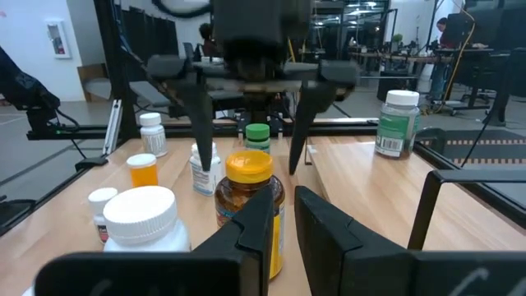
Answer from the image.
If you swept your eyes down from the top edge of the picture, which of the orange vial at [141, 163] or the bottle at [146, 228] would you come to first? Format: JSON -> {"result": "the orange vial"}
First claim: the orange vial is closer to the camera than the bottle at [146, 228]. Second claim: the bottle at [146, 228] is closer to the camera than the orange vial. Which should be rejected, the first claim or the second claim? Format: JSON -> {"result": "the first claim"}
If you kept only the pixel columns with index above width / 2, would the orange vial still be visible? Format: JSON -> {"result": "no"}
If you guide a person sharing the camera's view toward the bottle at [146, 228] by clock directions, with 12 straight ahead, is it closer to 9 o'clock or 3 o'clock? Format: JSON -> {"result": "9 o'clock"}
To slide the orange vial toward the centre of the photo, which side of it should you push on, left or right? Format: JSON -> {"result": "left"}
